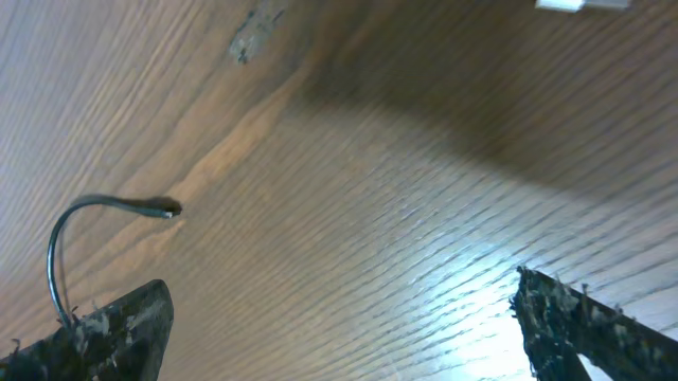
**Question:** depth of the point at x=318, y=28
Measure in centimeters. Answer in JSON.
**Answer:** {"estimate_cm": 15.9}

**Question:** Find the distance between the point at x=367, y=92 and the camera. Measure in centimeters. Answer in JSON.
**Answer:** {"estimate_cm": 15.6}

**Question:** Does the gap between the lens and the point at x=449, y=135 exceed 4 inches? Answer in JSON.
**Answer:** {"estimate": true}

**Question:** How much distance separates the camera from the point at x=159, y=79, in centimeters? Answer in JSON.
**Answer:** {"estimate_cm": 20.5}

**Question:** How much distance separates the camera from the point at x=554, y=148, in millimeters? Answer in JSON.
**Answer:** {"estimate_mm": 130}

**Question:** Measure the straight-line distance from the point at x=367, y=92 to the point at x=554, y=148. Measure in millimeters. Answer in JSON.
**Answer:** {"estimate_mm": 79}

